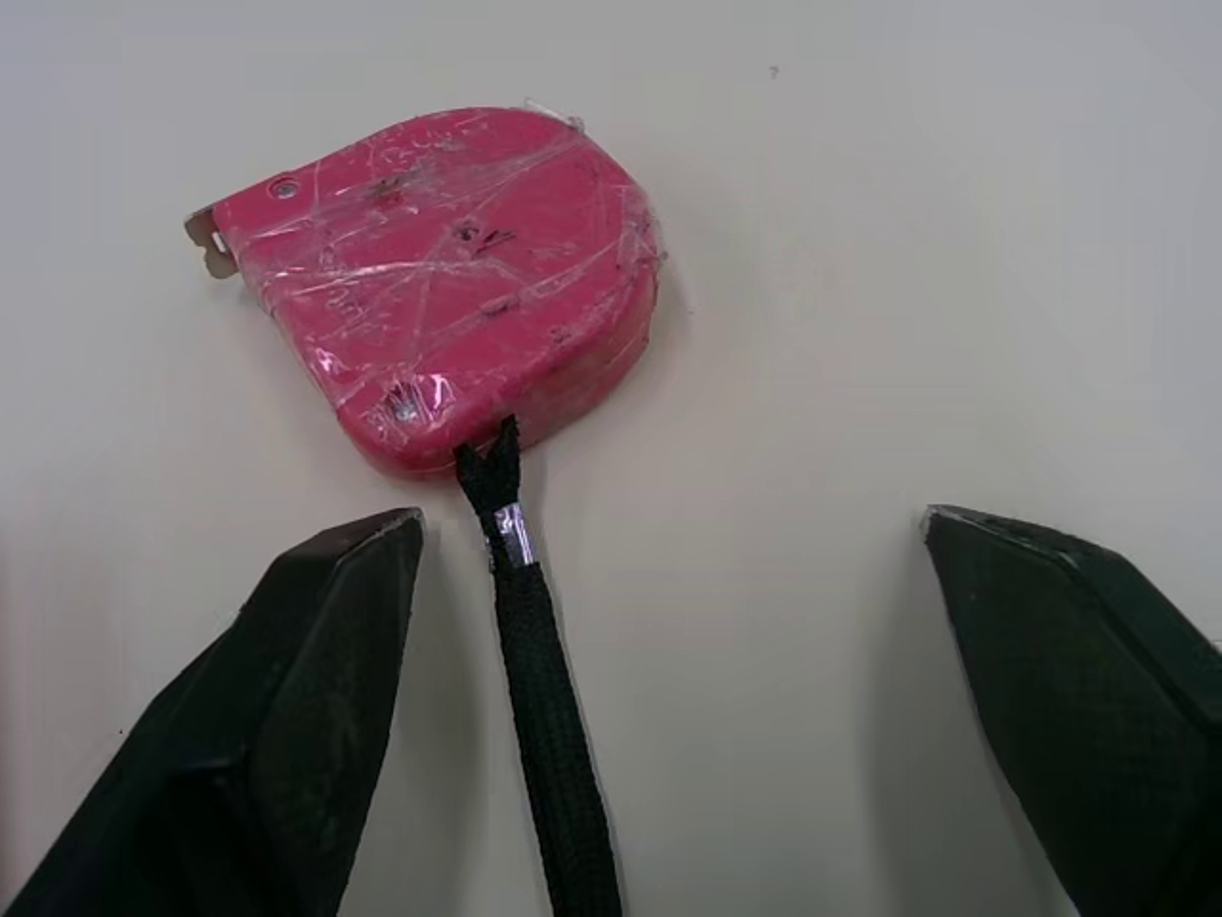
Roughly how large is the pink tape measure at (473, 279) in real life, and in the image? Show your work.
Physical span ≈ 5.6 cm
Endpoints: (298, 354), (648, 205)
Apparent span = √((648 - 298)² + (354 - 205)²) = 380 px
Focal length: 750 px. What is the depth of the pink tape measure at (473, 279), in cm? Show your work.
Distance = focal length × physical span / apparent span = 750 × 5.6 / 380 = 11.1 cm
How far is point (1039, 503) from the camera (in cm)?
10.6
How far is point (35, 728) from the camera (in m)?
0.099
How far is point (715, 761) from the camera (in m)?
0.092
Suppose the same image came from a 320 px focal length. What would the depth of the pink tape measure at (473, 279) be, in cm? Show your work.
Distance = focal length × physical span / apparent span = 320 × 5.6 / 380 = 4.7 cm
